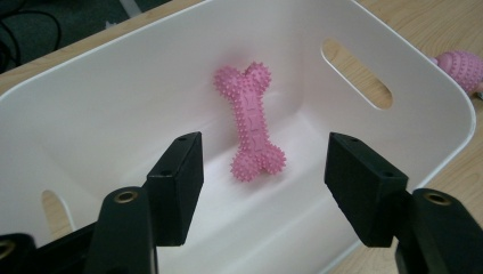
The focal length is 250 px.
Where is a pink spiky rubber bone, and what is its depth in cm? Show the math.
Pixel: (251, 122)
Opposite edges: (241, 71), (259, 175)
Size in the image = sqrt((259 - 241)^2 + (175 - 71)^2) = 106 px
True size: about 10.6 cm
Depth = focal length * true size / size in the image = 250 * 10.6 / 106 = 25.0 cm
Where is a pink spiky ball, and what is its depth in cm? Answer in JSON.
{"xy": [458, 65], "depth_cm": 28.1}
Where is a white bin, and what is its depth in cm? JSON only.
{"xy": [399, 74], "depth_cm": 17.8}
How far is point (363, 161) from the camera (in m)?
0.081
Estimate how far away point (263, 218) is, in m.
0.253
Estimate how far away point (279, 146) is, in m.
0.286
